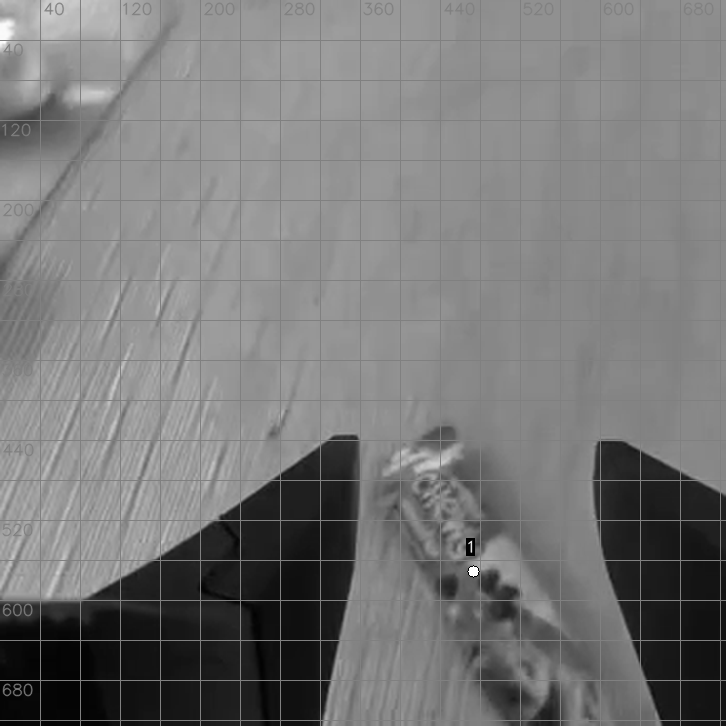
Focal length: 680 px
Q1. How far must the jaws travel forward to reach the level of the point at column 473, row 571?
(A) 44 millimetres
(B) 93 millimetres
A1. B

